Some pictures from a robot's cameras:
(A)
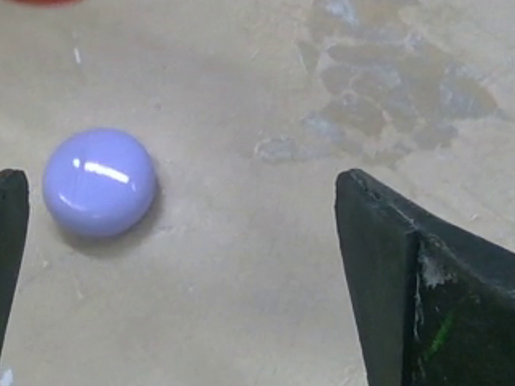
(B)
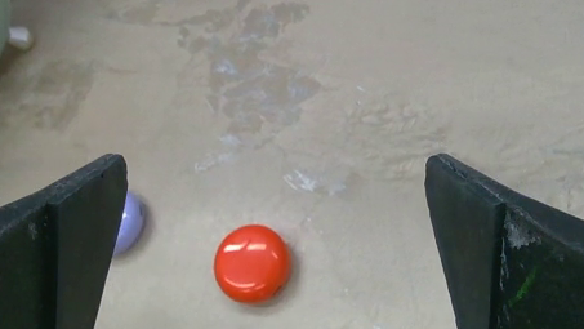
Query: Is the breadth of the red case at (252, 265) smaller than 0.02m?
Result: no
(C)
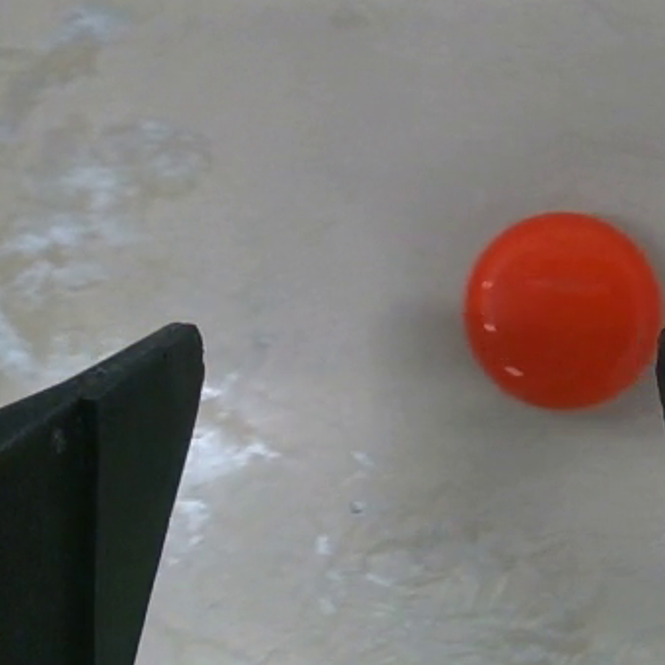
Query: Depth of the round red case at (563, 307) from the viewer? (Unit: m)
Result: ~0.187m
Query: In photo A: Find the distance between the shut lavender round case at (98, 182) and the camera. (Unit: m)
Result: ~0.269m
